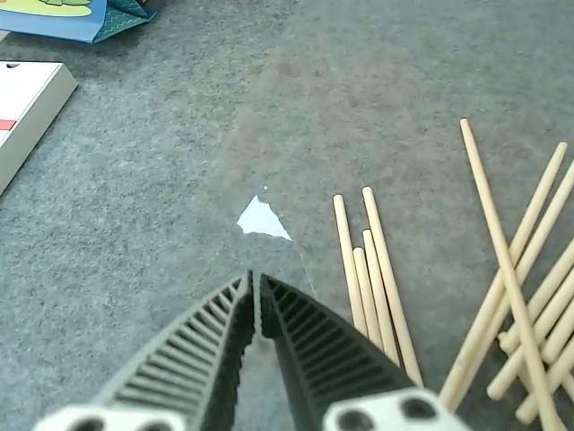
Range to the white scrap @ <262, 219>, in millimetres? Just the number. 244
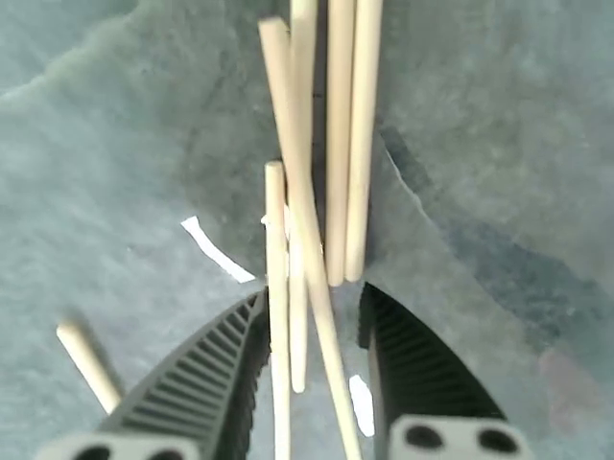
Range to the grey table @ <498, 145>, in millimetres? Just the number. 116
